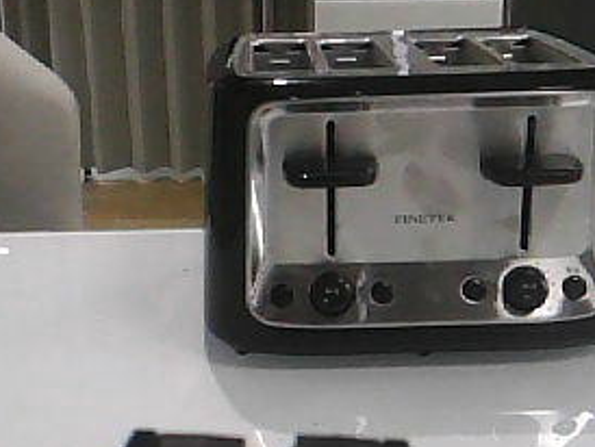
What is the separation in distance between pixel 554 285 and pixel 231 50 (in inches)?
10.96

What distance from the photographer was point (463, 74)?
2.004 ft

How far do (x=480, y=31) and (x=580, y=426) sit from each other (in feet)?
1.106

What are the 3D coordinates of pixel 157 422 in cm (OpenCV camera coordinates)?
(-7.7, 11.0, 58.1)

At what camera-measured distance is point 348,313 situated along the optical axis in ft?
2.091

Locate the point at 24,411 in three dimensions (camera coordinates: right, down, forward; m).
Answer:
(-0.154, 0.106, 0.595)

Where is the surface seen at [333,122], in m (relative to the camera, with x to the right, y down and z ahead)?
(0.020, -0.058, 0.612)

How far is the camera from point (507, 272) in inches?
25.12

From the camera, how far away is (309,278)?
0.636 meters

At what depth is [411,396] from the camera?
60.8cm

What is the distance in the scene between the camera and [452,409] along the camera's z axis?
1.931ft

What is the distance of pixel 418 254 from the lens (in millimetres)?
636

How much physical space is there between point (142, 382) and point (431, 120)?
0.229 meters

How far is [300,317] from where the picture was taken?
0.637 metres

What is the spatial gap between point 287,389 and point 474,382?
0.359 feet

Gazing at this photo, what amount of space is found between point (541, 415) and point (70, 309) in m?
0.345

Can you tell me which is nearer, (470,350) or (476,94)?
(476,94)

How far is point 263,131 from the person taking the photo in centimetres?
61.4

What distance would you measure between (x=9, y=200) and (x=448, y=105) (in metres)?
1.186
